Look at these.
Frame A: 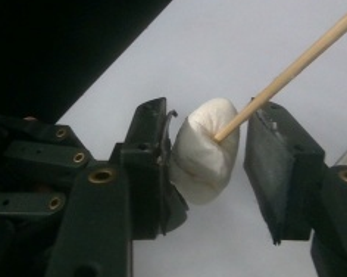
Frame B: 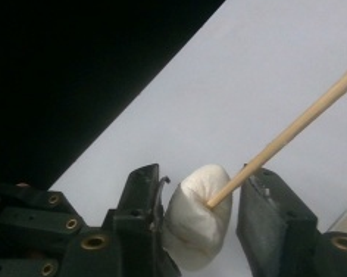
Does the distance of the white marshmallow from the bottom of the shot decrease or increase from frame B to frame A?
Increase.

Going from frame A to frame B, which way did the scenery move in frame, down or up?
Down.

